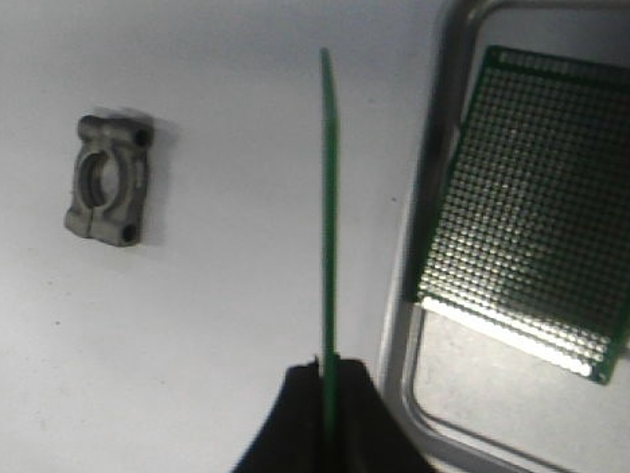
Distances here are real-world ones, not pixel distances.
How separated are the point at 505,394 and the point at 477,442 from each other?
0.02 meters

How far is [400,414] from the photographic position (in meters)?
0.21

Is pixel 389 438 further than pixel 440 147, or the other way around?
pixel 440 147

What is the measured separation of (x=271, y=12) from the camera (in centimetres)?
24.0

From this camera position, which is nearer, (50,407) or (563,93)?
(563,93)

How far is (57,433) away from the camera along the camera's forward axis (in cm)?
33.2

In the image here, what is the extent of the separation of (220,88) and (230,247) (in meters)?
0.06

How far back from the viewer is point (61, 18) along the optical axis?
12.38 inches

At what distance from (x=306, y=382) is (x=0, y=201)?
30.2 centimetres

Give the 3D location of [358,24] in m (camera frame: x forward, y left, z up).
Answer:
(0.219, -0.014, 0.070)

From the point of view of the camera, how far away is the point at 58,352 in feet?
1.08

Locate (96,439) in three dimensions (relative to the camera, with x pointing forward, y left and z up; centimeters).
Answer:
(31.3, 10.2, -9.5)

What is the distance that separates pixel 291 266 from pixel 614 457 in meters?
0.12

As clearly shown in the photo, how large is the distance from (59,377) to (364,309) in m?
0.18

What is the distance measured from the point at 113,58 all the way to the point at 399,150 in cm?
15.0

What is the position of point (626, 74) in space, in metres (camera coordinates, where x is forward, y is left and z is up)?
(0.169, -0.079, 0.041)

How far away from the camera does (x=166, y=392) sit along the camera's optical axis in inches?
11.11

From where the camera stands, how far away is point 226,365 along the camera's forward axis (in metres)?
0.26

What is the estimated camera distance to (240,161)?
0.826 ft

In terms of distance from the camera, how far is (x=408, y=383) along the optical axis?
0.21m

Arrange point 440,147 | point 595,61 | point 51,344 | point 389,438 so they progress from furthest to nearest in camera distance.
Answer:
point 51,344 → point 440,147 → point 595,61 → point 389,438

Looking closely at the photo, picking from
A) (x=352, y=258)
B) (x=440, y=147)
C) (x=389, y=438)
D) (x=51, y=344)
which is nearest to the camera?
(x=389, y=438)

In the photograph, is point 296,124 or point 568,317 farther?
point 296,124
